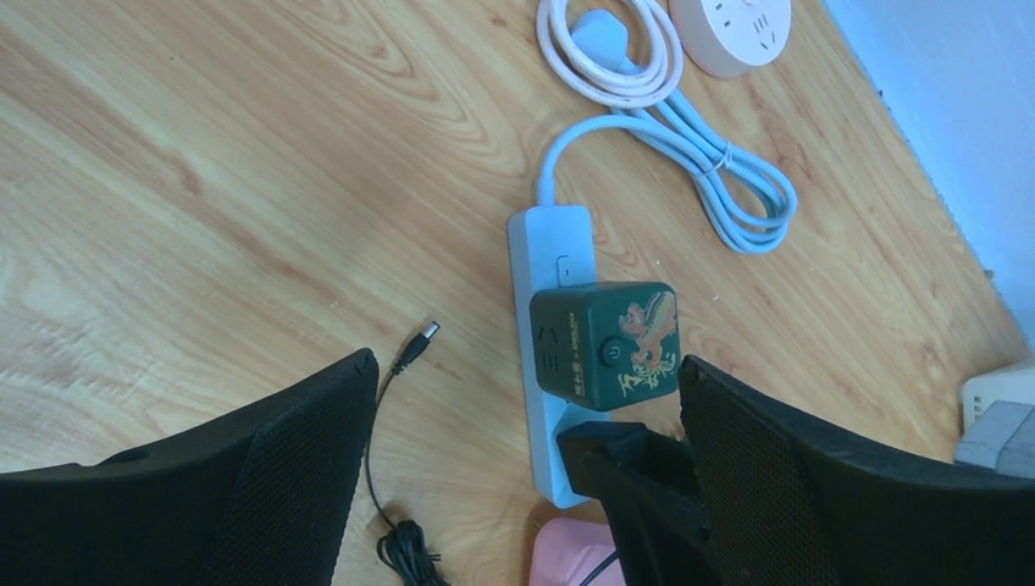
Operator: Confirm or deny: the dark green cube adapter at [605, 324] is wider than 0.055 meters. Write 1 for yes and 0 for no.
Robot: 1
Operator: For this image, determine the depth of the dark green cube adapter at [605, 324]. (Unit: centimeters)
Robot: Close to 24.1 centimeters.
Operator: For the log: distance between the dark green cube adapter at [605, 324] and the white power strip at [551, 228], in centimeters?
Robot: ~7.8 centimeters
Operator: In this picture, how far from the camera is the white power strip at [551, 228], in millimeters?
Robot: I'd estimate 296 millimeters.
